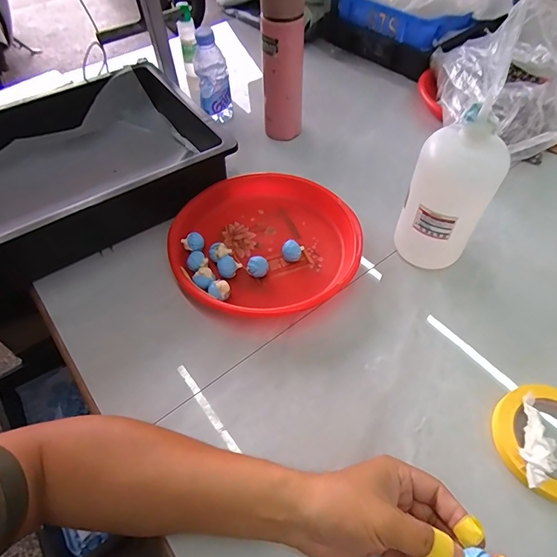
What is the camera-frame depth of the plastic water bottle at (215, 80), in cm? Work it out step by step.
Opposite edges: (203, 26), (220, 122)
Physical size across the line of sight ≈ 17.5 cm
Apparent size = √((220 − 203)² + (122 − 26)²) = 97 px
Focal length ≈ 390 px
Distance from the camera = focal length × physical size ÷ apparent size = 390 × 17.5 ÷ 97 = 70.4 cm
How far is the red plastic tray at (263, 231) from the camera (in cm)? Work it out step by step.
Opposite edges: (166, 244), (362, 244)
Physical size across the line of sight ≈ 27.5 cm
Apparent size = 362 − 166 = 196 px
Distance from the camera = focal length × physical size ÷ apparent size = 390 × 27.5 ÷ 196 = 54.7 cm
